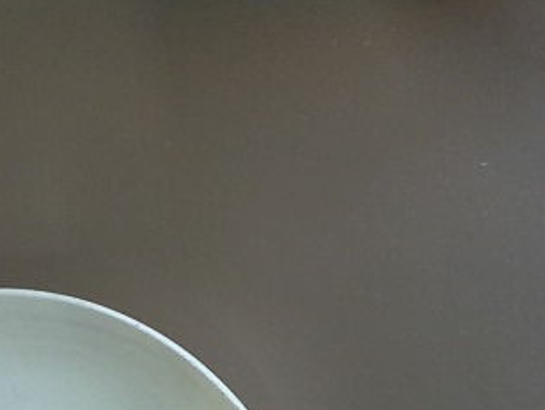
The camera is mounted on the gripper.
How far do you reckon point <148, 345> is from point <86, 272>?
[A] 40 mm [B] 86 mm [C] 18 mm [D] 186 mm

[A]

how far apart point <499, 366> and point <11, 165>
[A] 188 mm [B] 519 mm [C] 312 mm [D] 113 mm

[A]

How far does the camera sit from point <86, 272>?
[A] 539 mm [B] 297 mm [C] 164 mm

[B]

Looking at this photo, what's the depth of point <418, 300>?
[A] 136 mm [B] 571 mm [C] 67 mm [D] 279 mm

[D]

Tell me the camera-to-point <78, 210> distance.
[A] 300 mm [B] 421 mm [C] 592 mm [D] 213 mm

[A]

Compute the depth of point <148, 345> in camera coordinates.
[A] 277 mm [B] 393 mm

[A]

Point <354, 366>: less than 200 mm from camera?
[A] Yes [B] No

[B]

